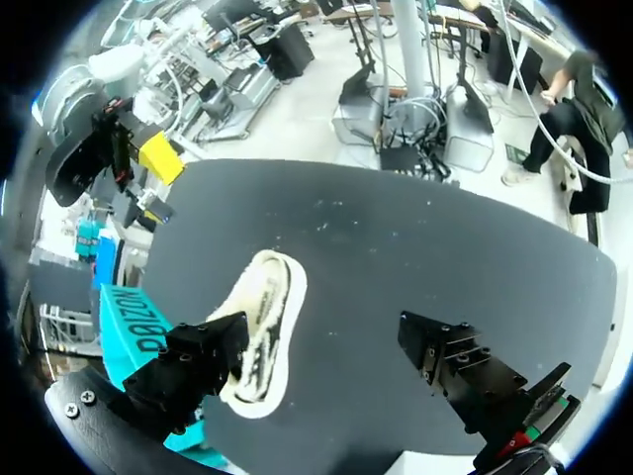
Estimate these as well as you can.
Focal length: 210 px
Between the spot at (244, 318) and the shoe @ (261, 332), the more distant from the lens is the shoe @ (261, 332).
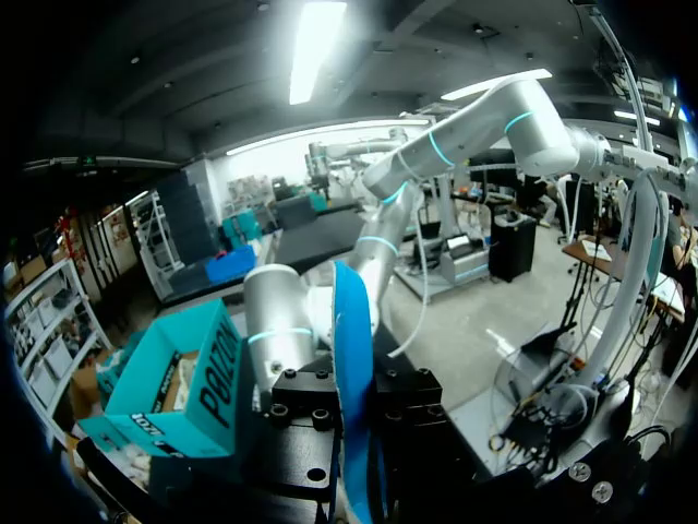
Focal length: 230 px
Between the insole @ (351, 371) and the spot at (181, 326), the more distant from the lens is the spot at (181, 326).
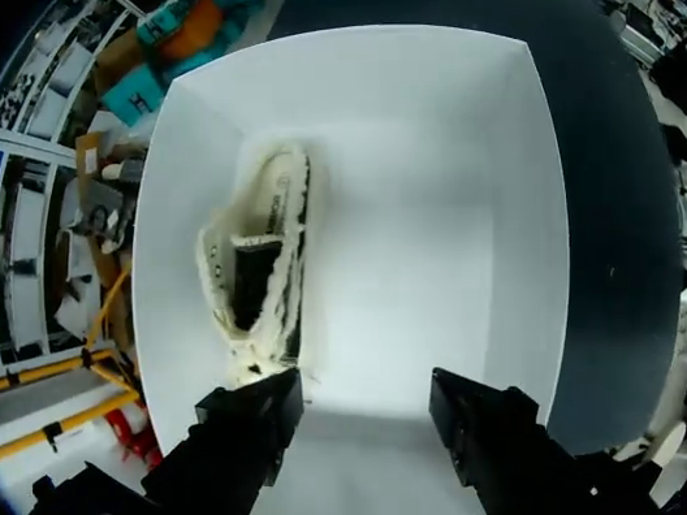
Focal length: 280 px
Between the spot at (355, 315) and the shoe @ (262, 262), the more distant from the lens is the spot at (355, 315).
